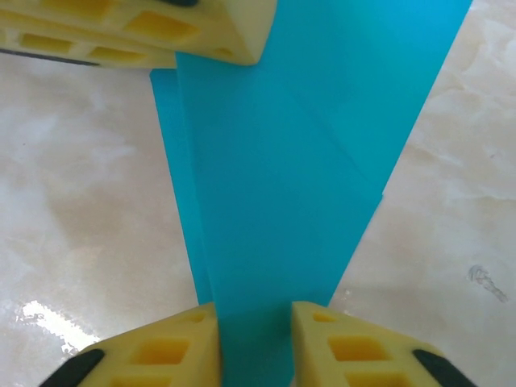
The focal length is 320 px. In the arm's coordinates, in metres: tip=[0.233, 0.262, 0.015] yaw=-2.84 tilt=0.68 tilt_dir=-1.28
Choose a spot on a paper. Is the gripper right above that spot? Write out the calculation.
Paper: at (282, 185)
Spot straight below the gripper: (260, 314)
Error right in the picture ~ 0.007 m
Error up in the picture ~ 0.041 m
Picture right, in the arm's axes = (cos(yaw), sin(yaw)) = (cos(-2.84), sin(-2.84)) = (-0.955, -0.297)
Picture up, in the arm's axes = (-sin(yaw), cos(yaw)) = (0.297, -0.955)
Move = error right * picture right + error up * picture up = 0.007 * (-0.955, -0.297) + 0.041 * (0.297, -0.955) = (0.005, -0.041) m
Target = tip + move = (0.233, 0.262) + (0.005, -0.041) = (0.238, 0.221) m
Distance to move = sqrt(0.005**2 + (-0.041)**2) = 0.041 m
Lined up (within 0.02 m)? 0.041 >= 0.02, so no
